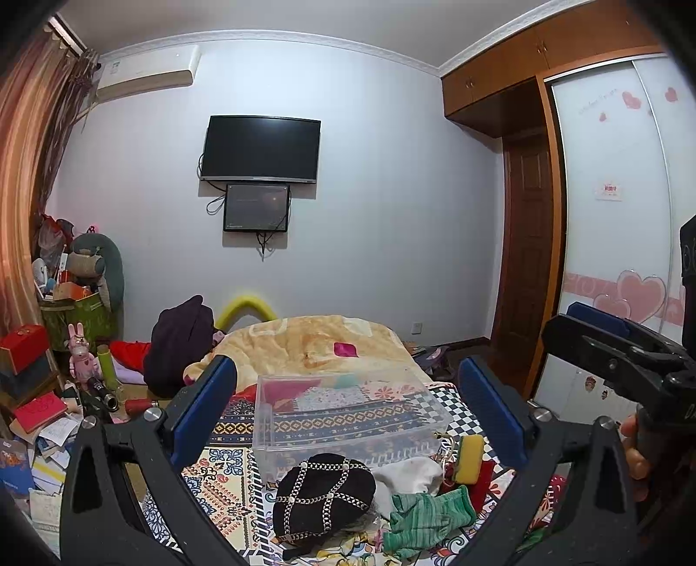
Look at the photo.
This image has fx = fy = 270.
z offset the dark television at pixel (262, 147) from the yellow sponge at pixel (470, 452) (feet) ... 3.9
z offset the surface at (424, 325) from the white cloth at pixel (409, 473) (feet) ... 6.1
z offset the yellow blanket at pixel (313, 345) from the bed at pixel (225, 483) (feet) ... 2.2
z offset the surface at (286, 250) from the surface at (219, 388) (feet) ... 5.2
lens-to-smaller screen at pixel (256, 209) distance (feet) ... 4.9
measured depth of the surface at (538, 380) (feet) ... 4.0
